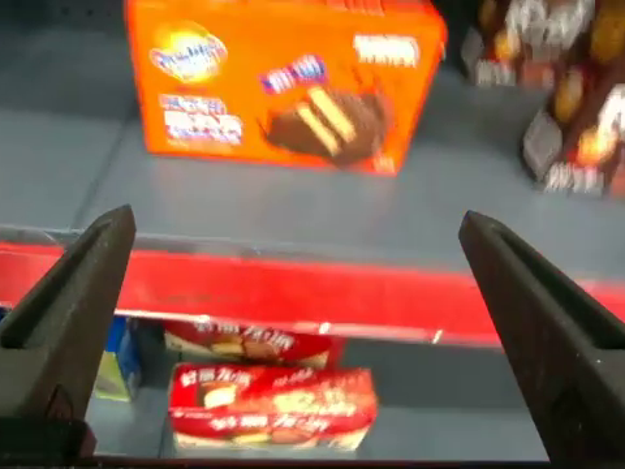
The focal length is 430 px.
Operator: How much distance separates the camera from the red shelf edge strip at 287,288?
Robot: Approximately 24.8 centimetres
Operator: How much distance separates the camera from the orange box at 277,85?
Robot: Approximately 27.2 centimetres
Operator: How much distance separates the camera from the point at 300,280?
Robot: Approximately 24.6 centimetres
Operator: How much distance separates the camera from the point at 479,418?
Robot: Approximately 60.9 centimetres
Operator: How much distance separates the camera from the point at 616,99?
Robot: Approximately 28.3 centimetres
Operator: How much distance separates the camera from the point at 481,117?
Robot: Approximately 39.3 centimetres
